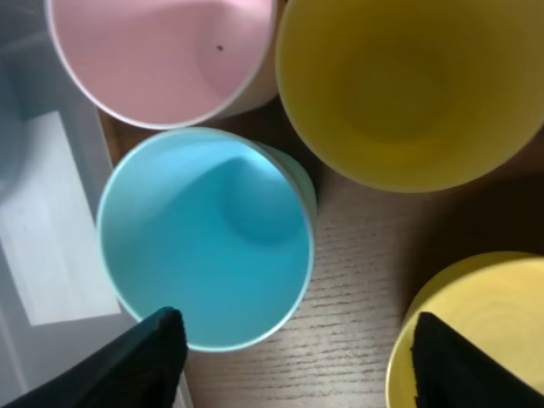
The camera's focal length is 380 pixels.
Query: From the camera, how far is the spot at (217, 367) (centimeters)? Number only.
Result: 23.3
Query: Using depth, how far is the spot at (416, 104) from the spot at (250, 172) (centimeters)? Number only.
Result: 9.0
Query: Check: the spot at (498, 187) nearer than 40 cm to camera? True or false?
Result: True
